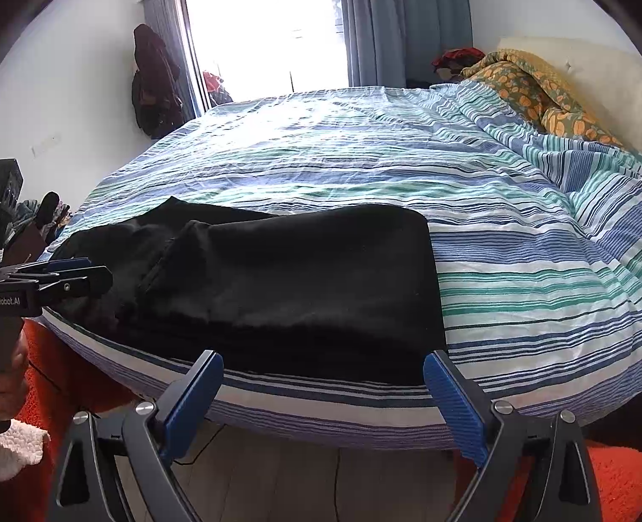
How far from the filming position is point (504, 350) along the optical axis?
15.1 cm

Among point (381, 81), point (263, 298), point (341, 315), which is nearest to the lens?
point (341, 315)

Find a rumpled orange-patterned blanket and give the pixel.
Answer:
(542, 95)

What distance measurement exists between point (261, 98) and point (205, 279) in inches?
65.28

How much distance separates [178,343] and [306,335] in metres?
0.123

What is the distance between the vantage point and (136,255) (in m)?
0.310

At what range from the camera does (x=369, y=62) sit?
5.632 feet

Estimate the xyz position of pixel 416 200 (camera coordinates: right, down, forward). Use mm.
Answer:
(127, -81, 323)

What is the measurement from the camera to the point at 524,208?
282mm

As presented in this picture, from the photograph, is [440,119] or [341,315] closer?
[341,315]

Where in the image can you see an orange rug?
(618, 480)

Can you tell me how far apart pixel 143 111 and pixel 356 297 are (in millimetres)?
2828

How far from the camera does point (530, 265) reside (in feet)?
0.679

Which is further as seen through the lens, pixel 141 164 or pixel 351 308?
pixel 141 164

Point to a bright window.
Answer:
(268, 36)

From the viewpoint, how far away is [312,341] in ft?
0.564

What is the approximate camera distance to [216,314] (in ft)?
0.654

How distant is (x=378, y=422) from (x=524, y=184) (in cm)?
47.4

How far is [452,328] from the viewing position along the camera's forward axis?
0.577 ft

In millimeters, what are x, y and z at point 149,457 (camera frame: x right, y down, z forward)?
(-43, 48, 40)
